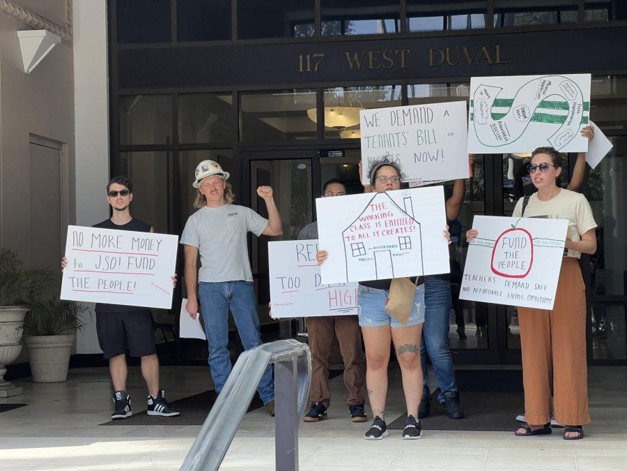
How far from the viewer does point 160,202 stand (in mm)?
9844

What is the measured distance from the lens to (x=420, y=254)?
17.7ft

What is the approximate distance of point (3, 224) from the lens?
8875mm

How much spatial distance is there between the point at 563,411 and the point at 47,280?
17.0 feet

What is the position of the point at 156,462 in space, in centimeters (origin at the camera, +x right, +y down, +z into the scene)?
(-88, 127, 512)

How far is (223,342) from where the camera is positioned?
6.66 meters

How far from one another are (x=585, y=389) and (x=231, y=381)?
11.5 ft

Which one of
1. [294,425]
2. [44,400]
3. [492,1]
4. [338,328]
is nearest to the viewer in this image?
[294,425]

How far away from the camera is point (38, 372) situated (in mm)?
9102

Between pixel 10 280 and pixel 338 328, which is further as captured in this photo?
pixel 10 280

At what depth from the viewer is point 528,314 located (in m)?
5.66

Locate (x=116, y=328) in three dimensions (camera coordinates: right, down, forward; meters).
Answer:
(-1.46, 0.69, 6.79)

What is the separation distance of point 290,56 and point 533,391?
502 cm

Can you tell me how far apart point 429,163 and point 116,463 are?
115 inches

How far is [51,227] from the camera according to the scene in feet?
32.5

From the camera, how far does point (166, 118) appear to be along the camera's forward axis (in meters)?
9.73

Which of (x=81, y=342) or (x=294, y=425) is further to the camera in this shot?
(x=81, y=342)

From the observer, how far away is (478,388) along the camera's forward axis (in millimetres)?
7934

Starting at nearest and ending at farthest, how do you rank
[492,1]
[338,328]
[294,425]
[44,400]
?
[294,425] < [338,328] < [44,400] < [492,1]

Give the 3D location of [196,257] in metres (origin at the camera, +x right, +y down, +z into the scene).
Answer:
(-0.87, 0.16, 6.79)

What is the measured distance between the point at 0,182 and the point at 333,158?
3.28 metres

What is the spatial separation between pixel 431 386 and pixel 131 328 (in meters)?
2.97

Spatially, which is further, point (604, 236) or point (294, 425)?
point (604, 236)
